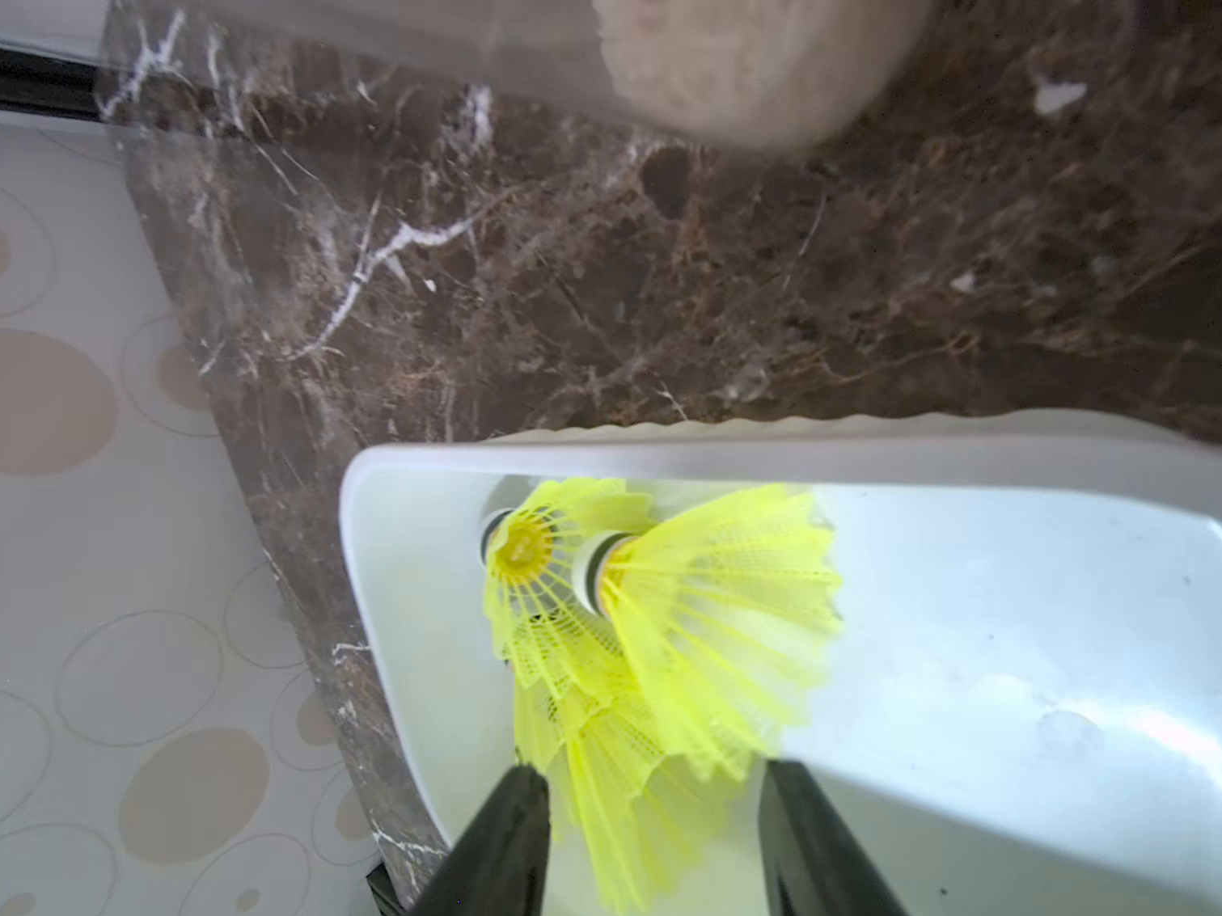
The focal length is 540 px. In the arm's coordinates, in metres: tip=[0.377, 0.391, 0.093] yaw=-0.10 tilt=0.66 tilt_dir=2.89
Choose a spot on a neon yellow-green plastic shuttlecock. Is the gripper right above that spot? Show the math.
Neon yellow-green plastic shuttlecock: pixel (552, 638)
Going straight down, the gripper lands at: (822, 599)
Gap right in the picture ~ -0.076 m
Gap up in the picture ~ -0.028 m
Picture right, in the arm's axes = (cos(yaw), sin(yaw)) = (cos(-0.10), sin(-0.10)) = (0.995, -0.100)
Picture up, in the arm's axes = (-sin(yaw), cos(yaw)) = (0.100, 0.995)
Move = gap right * picture right + gap up * picture up = -0.076 * (0.995, -0.100) + (-0.028) * (0.100, 0.995) = (-0.078, -0.020) m
Goal = tip + move = (0.377, 0.391) + (-0.078, -0.020) = (0.299, 0.371) m
Distance to move = sqrt((-0.078)**2 + (-0.020)**2) = 0.081 m
Lined up (within 0.02 m)? 0.081 >= 0.02, so no
